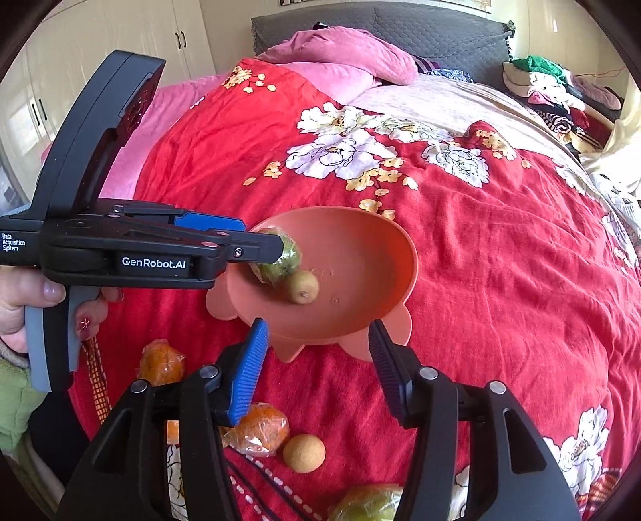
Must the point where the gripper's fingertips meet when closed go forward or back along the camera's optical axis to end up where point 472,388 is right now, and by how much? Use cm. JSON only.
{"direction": "back", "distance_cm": 6.3}

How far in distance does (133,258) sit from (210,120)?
363mm

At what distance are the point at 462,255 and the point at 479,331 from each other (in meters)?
0.075

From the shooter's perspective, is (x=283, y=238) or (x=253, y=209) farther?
(x=253, y=209)

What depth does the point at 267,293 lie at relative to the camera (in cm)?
19.7

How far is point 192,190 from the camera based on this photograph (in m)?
0.327

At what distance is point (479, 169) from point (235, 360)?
1.212 feet

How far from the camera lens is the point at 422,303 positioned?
167mm

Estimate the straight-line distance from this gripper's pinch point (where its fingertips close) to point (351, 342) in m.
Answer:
0.025

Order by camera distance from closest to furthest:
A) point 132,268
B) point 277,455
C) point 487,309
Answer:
1. point 132,268
2. point 277,455
3. point 487,309

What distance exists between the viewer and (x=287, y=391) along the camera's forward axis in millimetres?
150

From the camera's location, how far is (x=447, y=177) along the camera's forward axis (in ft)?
0.848

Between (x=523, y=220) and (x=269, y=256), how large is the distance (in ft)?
0.851

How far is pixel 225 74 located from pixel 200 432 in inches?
23.10

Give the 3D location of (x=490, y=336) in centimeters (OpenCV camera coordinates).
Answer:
(12.3, 5.1, 13.7)

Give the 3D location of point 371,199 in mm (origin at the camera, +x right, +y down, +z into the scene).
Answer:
(57, -69, 251)

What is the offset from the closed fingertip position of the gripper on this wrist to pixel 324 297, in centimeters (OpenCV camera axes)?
(0.5, -1.1, 6.3)

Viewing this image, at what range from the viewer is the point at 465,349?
0.136 meters

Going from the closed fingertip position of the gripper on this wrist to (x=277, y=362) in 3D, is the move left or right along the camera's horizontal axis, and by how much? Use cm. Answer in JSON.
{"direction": "left", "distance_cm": 2.9}

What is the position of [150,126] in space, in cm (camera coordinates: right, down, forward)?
(-30.1, -24.9, 31.6)

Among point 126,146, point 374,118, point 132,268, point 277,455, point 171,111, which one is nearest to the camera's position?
point 132,268

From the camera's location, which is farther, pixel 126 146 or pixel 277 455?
pixel 126 146

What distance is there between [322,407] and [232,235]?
0.119m

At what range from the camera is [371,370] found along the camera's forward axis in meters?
0.144

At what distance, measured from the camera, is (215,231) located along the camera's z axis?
0.121m

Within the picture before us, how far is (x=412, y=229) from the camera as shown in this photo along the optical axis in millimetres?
218

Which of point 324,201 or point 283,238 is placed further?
point 324,201
